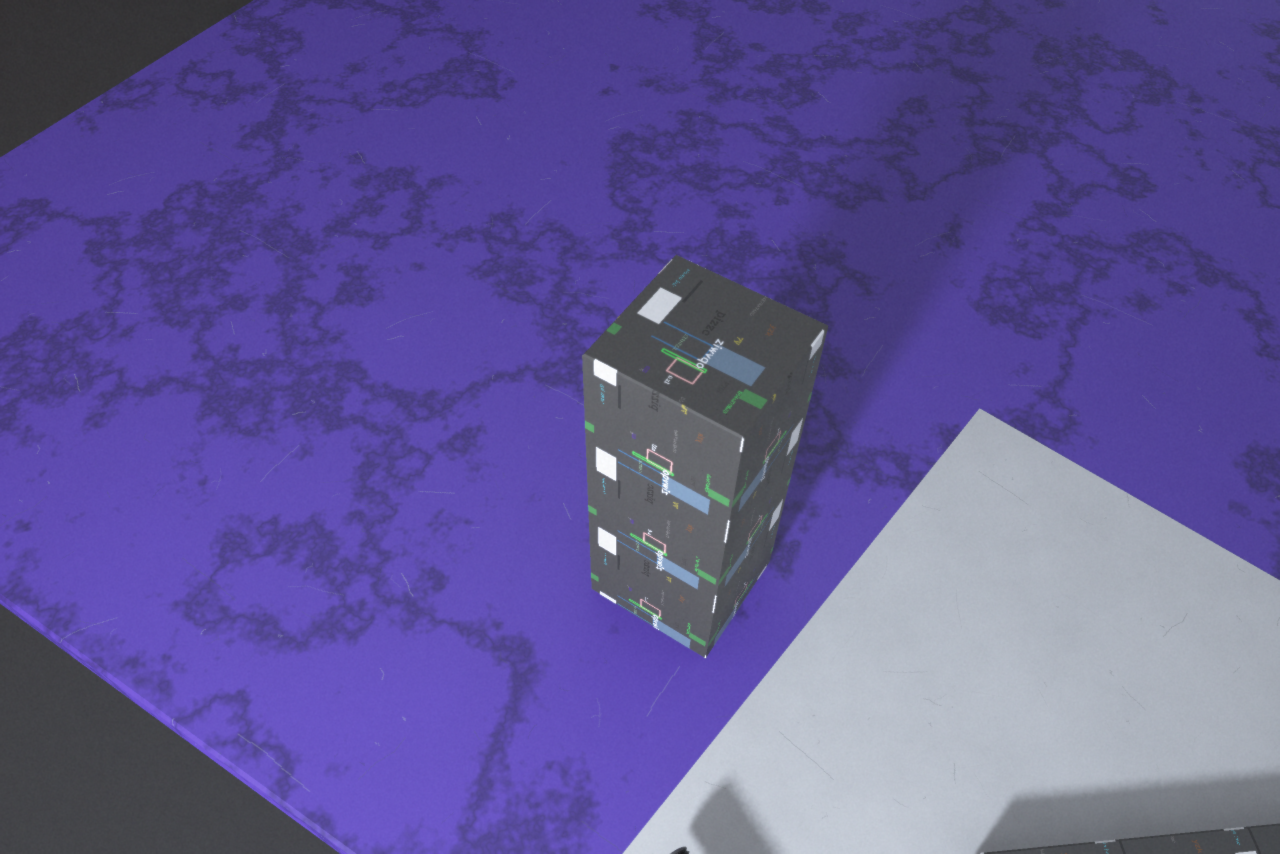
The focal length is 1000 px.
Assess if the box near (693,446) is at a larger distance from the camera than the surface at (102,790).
no
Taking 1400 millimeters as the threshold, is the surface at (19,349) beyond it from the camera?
no
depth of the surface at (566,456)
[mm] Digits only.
605
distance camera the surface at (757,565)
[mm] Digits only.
532
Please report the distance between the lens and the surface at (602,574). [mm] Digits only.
529
